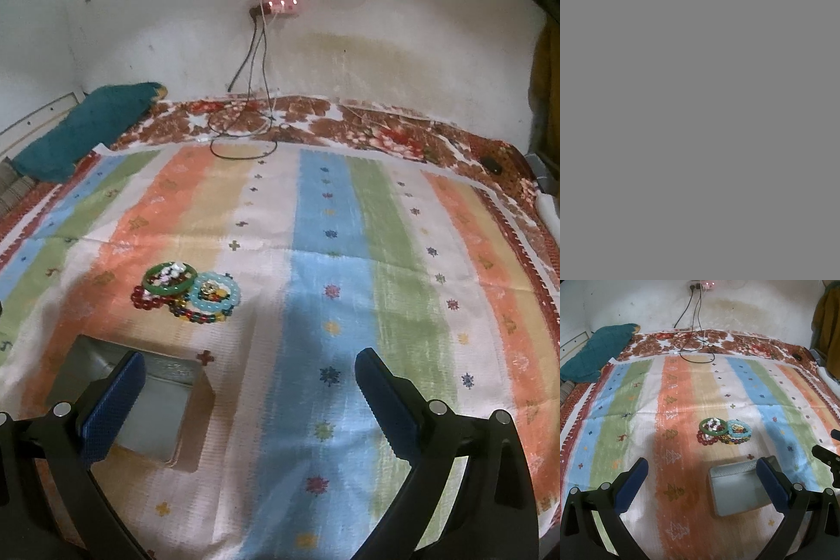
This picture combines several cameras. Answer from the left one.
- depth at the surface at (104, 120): 26.1 in
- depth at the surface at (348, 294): 13.4 in
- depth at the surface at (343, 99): 31.6 in
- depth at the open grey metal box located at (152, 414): 8.7 in
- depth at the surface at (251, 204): 18.0 in
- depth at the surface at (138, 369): 3.8 in
